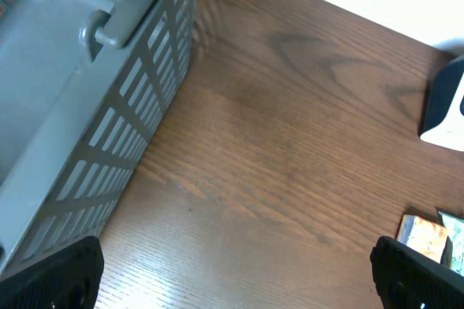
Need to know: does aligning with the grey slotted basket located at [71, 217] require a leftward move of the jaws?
yes
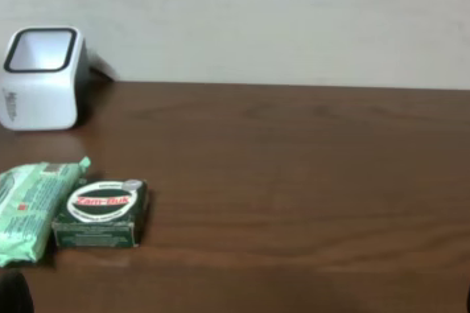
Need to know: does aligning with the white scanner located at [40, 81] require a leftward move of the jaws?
yes
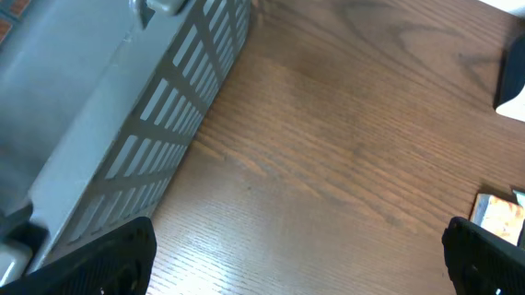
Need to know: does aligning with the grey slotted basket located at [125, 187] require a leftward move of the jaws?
yes
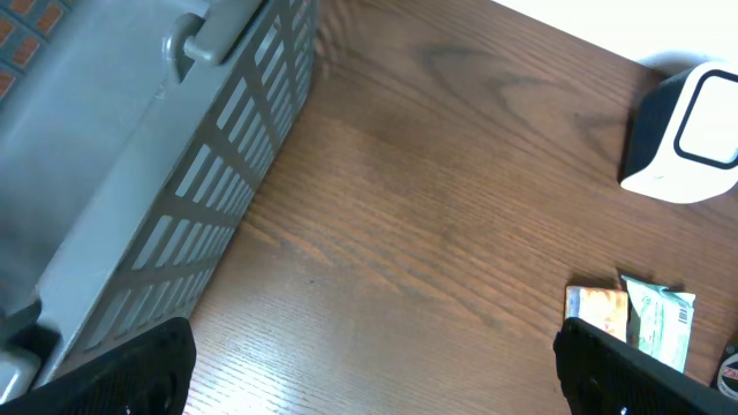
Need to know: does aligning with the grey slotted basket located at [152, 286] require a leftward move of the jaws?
yes
